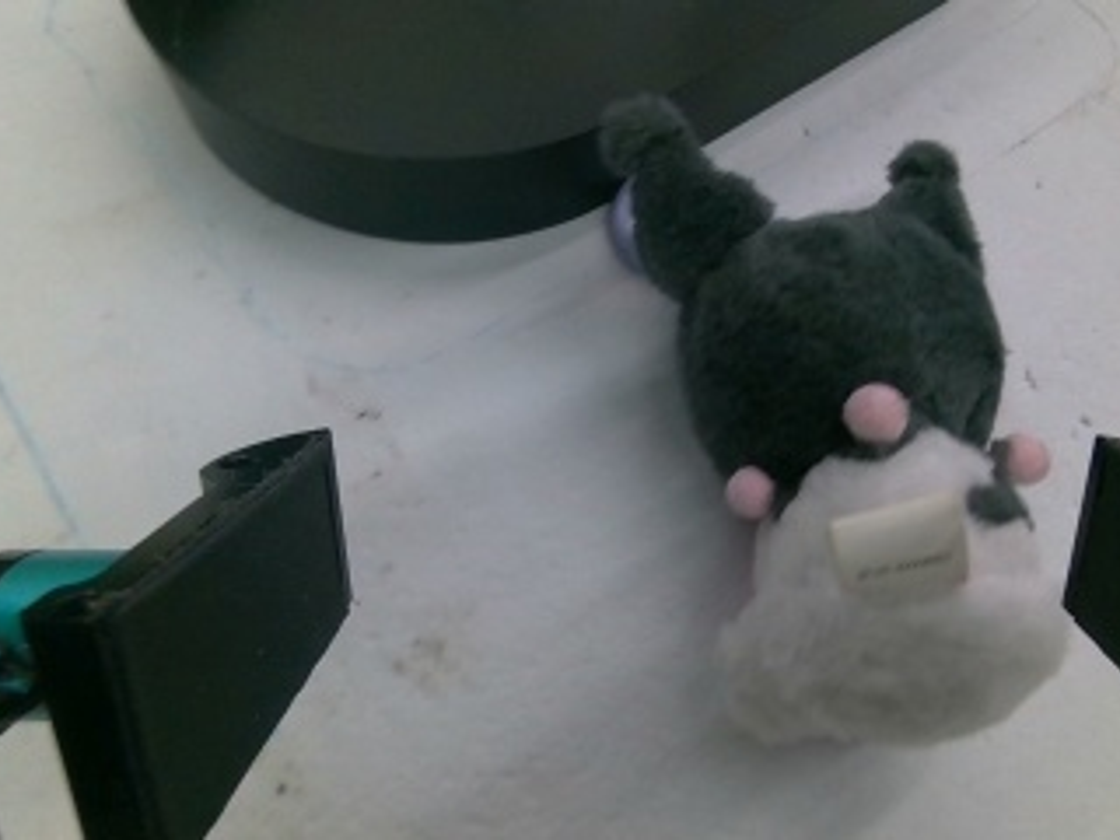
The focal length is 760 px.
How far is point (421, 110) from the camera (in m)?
0.209
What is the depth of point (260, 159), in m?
0.179
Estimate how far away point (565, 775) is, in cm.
14.7
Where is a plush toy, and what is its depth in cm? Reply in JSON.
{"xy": [894, 638], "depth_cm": 11.1}
